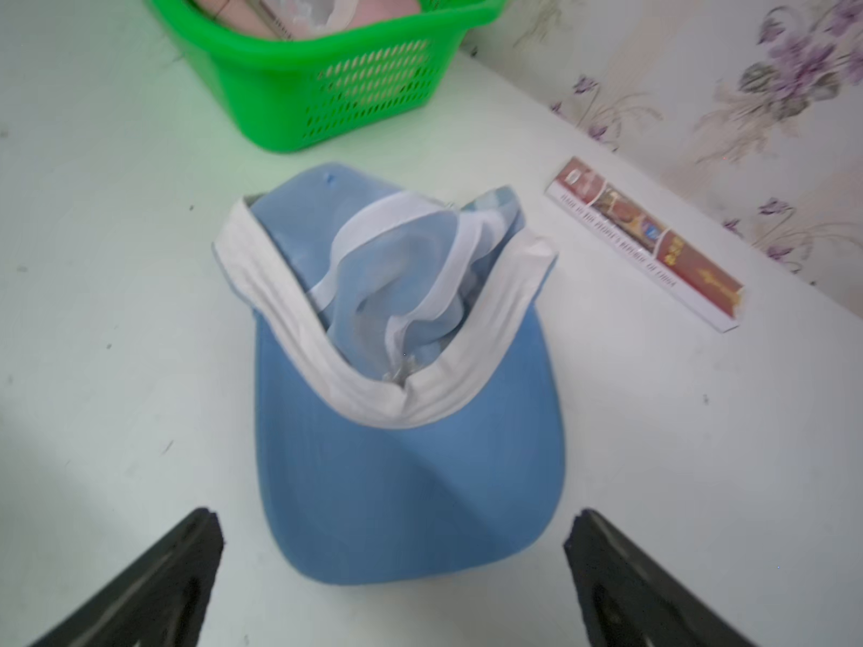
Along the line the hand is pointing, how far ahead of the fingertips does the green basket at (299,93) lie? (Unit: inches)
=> 8.4 in or so.
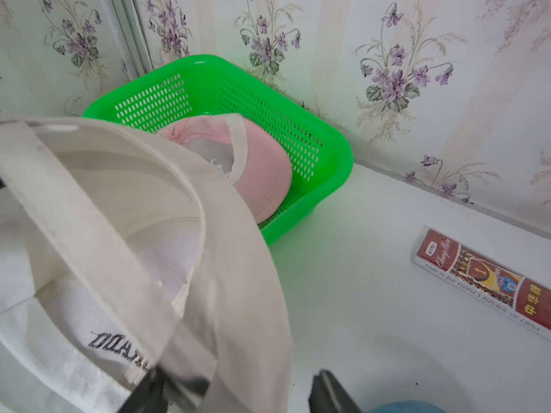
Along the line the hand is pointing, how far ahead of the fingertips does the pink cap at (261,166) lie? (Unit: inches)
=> 15.0 in or so.
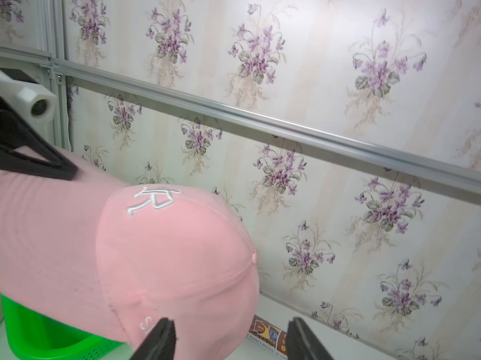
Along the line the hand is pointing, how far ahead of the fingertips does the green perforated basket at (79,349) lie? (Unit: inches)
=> 4.5 in or so.
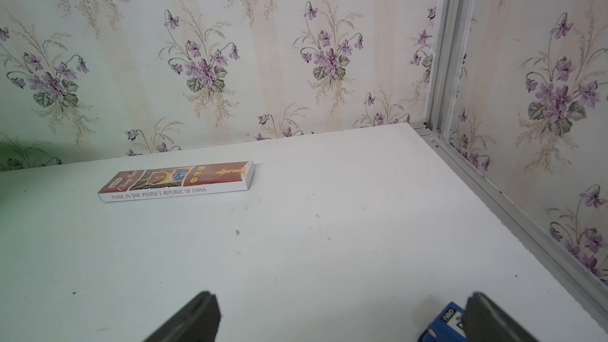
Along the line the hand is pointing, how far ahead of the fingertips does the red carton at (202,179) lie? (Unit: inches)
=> 9.4 in or so.
